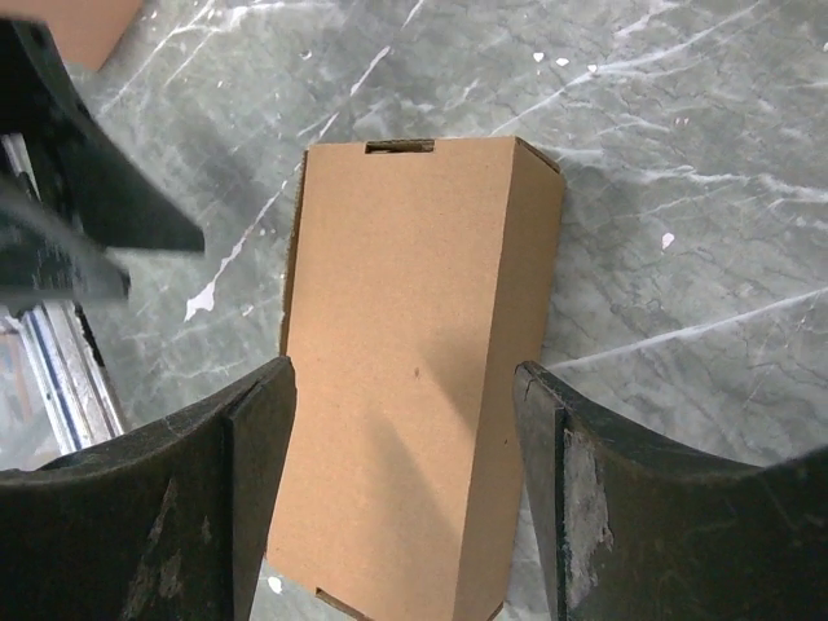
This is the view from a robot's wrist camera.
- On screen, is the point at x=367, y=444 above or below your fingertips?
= below
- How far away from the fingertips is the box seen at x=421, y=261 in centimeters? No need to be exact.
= 4
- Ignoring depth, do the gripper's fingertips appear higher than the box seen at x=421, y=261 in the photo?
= no
